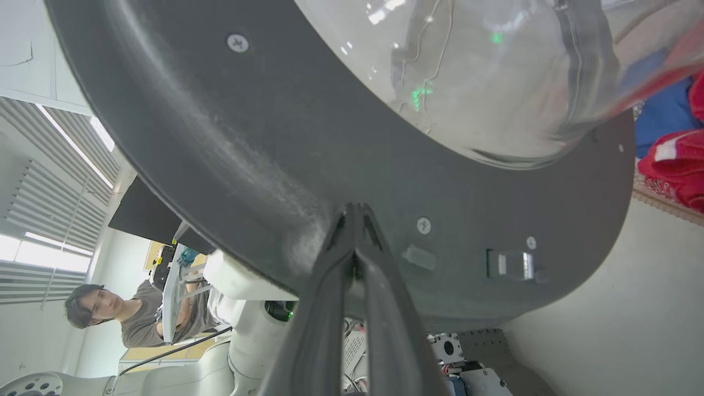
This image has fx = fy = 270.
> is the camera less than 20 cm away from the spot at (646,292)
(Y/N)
N
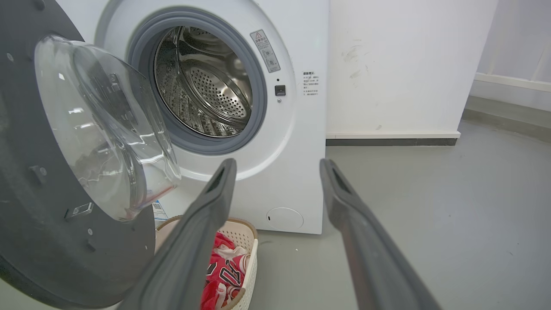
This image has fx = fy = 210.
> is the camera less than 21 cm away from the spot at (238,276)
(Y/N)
N
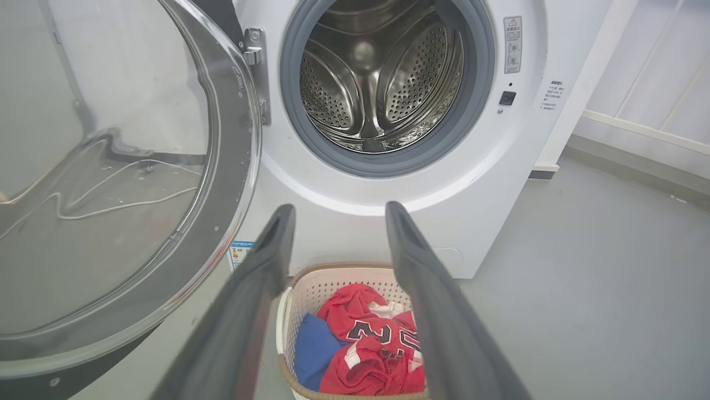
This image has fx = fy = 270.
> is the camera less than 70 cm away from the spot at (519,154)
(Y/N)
Y
